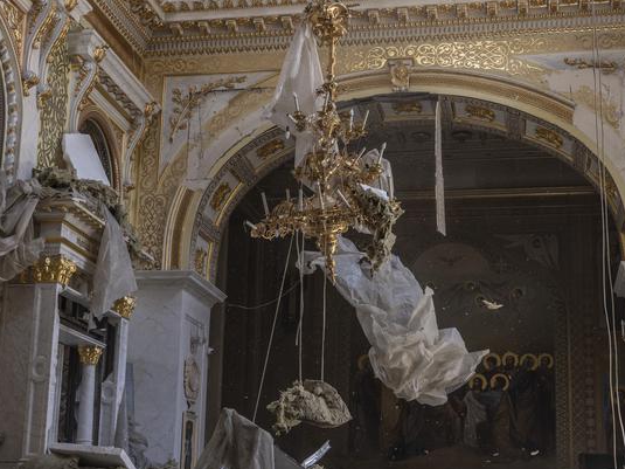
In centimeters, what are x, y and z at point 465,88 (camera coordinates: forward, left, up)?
(1385, -183, 175)

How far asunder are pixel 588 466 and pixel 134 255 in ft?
24.6

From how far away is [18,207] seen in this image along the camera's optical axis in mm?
10746

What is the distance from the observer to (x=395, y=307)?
1351 cm

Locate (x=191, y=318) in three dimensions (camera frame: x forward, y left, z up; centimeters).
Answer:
(1401, 149, -103)

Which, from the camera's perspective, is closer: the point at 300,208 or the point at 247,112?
the point at 300,208

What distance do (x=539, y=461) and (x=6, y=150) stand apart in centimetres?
1028

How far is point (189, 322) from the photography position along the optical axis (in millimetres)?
13965

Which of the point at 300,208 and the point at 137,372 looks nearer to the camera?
the point at 300,208

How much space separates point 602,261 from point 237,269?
584 centimetres

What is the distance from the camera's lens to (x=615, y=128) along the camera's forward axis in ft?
43.7

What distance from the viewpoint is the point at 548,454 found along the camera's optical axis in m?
17.8

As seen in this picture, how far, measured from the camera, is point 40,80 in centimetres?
1160

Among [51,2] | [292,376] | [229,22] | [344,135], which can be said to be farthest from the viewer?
[292,376]

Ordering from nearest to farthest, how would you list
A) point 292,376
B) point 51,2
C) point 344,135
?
1. point 344,135
2. point 51,2
3. point 292,376

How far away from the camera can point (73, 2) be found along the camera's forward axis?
12083 mm

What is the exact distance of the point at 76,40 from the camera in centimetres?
1234

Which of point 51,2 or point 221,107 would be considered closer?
point 51,2

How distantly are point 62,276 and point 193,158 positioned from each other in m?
3.65

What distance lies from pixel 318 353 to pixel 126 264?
26.1 feet

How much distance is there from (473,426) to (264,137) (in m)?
6.59

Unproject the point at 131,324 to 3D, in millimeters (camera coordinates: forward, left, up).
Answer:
(13706, 2168, -1077)

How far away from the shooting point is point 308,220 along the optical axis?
9.14 metres
